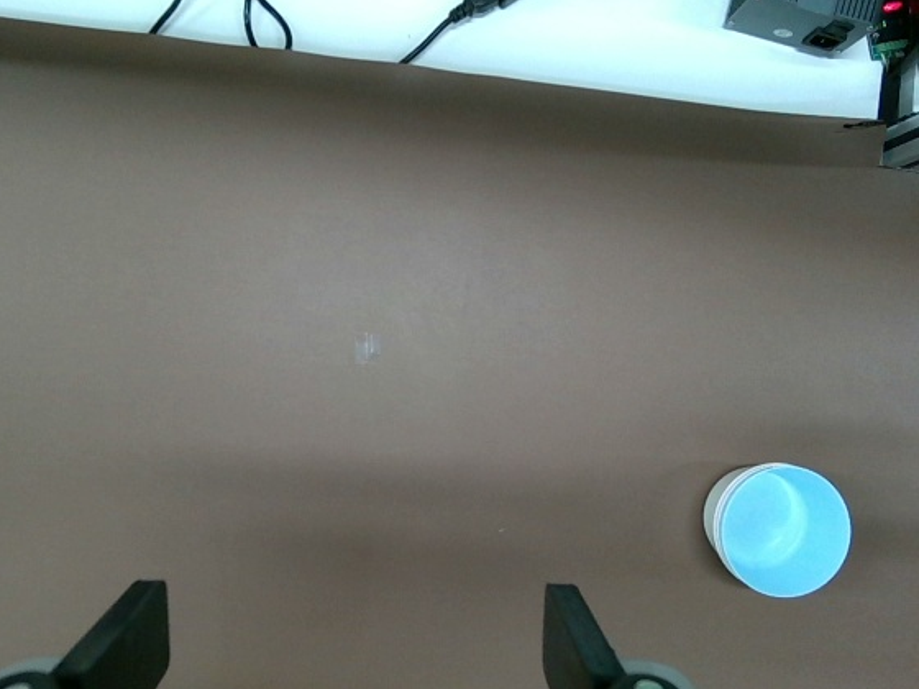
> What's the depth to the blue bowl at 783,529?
It's roughly 61.6 cm from the lens.
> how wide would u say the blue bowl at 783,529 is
Best guess: 12.9 cm.
